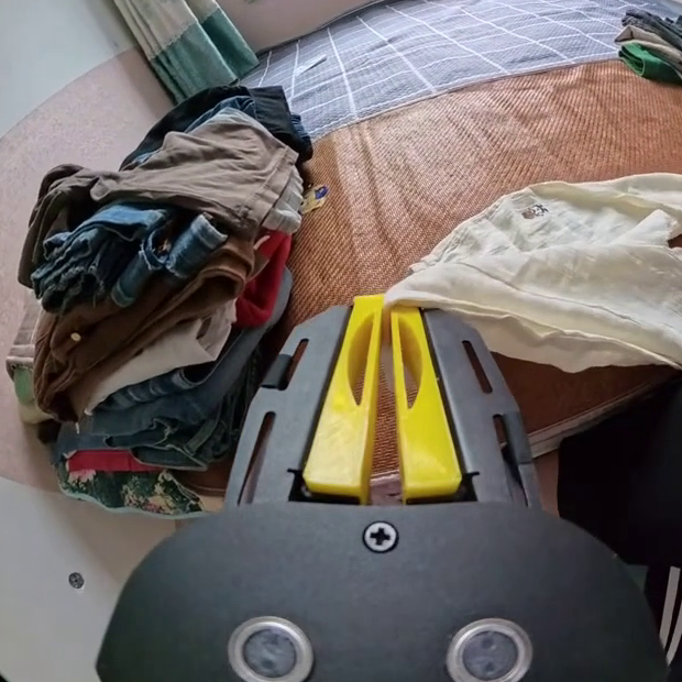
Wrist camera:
Q: Determine whether point (294,241) is located at a distance greater than 49 centimetres from the camera. Return a boolean.
A: True
Q: What's the depth to point (149,86)?
A: Approximately 244.4 centimetres
Q: What distance separates point (111,288) from the camera?
A: Approximately 44.9 centimetres
Q: Camera distance of point (234,191)?
A: Approximately 52.6 centimetres
Q: How far off is point (208,77) from whoever took this picture?
A: Approximately 266.2 centimetres
